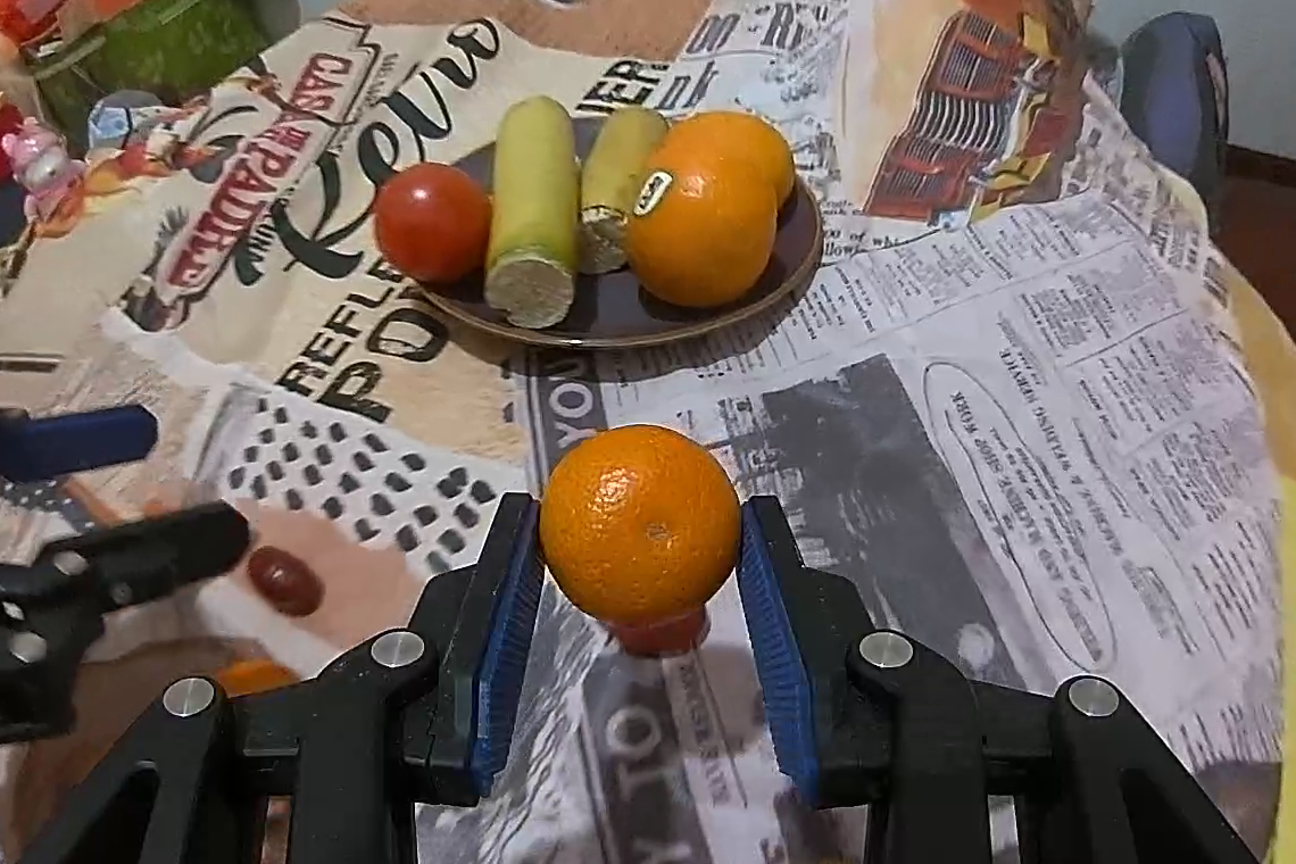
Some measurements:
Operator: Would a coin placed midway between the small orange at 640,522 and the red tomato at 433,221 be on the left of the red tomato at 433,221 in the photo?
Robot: No.
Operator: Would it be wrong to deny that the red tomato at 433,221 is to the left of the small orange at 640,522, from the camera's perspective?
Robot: Yes.
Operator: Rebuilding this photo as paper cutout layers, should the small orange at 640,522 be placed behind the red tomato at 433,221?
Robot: No.
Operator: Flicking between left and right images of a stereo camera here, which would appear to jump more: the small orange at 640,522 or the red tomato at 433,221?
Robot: The small orange.
